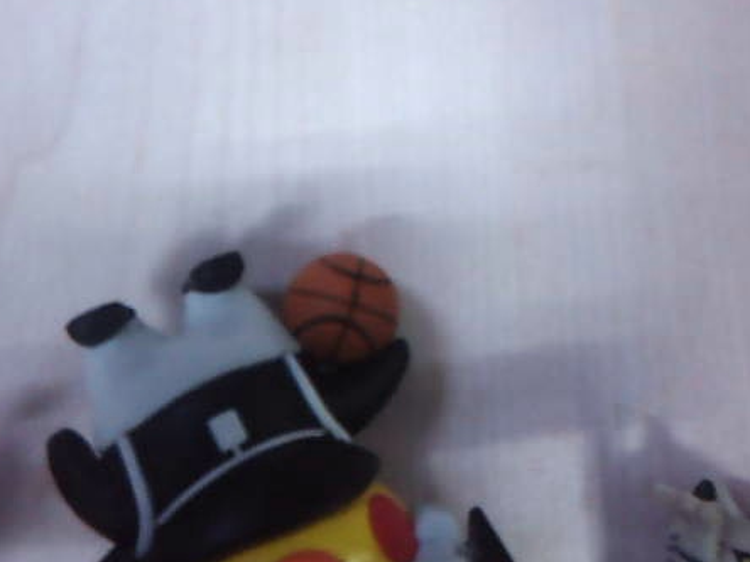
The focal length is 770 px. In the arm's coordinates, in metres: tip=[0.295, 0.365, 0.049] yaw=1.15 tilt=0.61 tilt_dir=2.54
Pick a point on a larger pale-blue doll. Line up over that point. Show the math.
Larger pale-blue doll: at (235, 448)
Going straight down, the gripper lands at: (316, 524)
Error right in the image ≈ -0.009 m
Error up in the image ≈ 0.012 m
Image right, in the arm's axes = (cos(yaw), sin(yaw)) = (cos(1.15), sin(1.15)) = (0.408, 0.913)
Image up, in the arm's axes = (-sin(yaw), cos(yaw)) = (-0.913, 0.408)
Move = error right × image right + error up × image up = -0.009 × (0.408, 0.913) + 0.012 × (-0.913, 0.408) = (-0.015, -0.003) m
Target = tip + move = (0.295, 0.365) + (-0.015, -0.003) = (0.280, 0.362) m
Length of the move = √((-0.015)² + (-0.003)²) = 0.015 m
Lined up before the move (within 0.02 m)? 0.015 < 0.02, so yes
